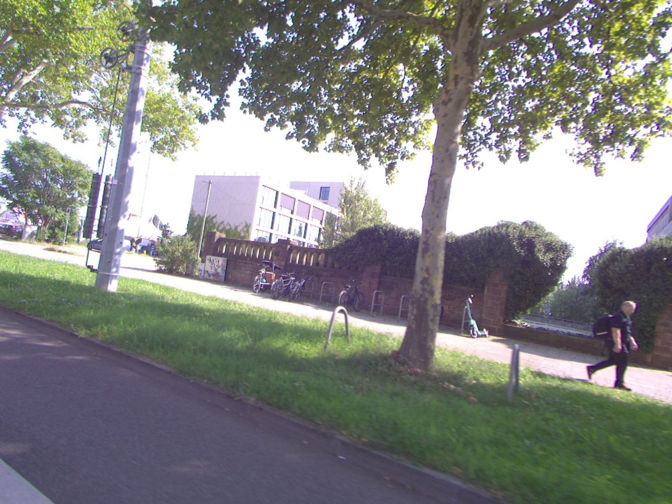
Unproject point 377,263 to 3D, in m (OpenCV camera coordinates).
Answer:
(1.66, 0.46, 16.44)

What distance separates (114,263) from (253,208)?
53.1 meters

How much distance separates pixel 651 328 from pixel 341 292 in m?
9.10

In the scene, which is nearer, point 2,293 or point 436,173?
point 436,173

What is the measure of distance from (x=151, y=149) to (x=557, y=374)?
22524 mm

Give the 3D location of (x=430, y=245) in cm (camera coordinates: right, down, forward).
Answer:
(139, -9, 614)

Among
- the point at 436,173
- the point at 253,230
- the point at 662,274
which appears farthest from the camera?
the point at 253,230

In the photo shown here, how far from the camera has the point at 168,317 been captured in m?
7.02

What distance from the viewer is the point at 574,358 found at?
1096 centimetres

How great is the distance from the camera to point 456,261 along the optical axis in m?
14.7

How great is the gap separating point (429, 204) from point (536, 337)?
9384 mm

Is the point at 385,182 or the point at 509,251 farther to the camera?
the point at 509,251

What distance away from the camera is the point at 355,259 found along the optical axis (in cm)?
1693

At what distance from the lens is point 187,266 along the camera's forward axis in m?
21.6

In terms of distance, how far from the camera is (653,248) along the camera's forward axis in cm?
1206

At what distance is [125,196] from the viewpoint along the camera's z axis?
10.7m

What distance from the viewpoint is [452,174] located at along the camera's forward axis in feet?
20.3

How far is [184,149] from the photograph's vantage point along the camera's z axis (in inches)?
953

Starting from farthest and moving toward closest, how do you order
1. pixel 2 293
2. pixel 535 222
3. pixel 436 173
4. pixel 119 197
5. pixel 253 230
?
pixel 253 230, pixel 535 222, pixel 119 197, pixel 2 293, pixel 436 173

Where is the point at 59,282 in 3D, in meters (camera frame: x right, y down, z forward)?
(-6.33, 0.68, 9.37)

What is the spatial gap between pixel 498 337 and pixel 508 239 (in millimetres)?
3086

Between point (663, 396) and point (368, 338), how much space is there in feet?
18.0

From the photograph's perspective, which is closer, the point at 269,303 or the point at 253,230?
the point at 269,303
